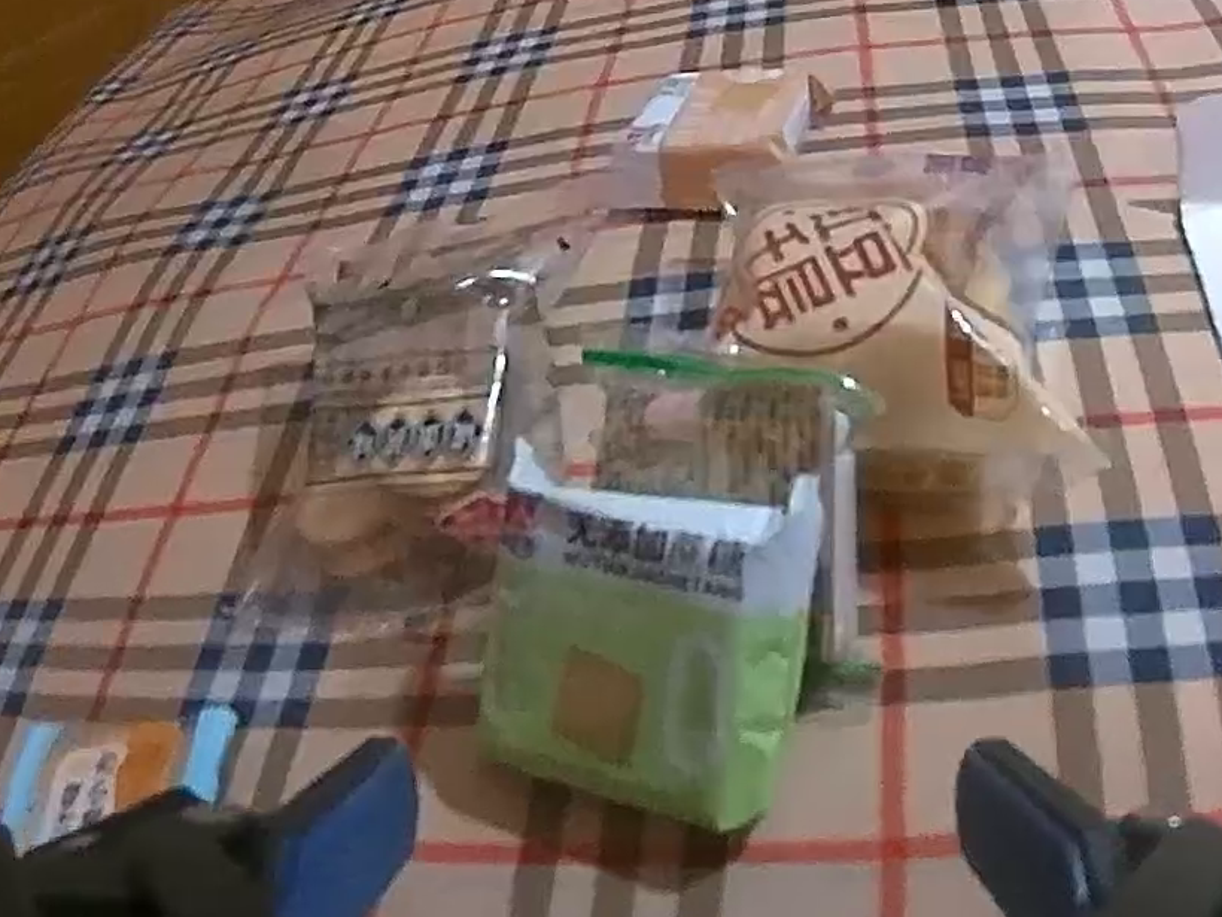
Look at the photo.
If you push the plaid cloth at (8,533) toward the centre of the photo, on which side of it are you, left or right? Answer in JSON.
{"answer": "left"}
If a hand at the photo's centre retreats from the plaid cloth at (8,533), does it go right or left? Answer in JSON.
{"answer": "right"}
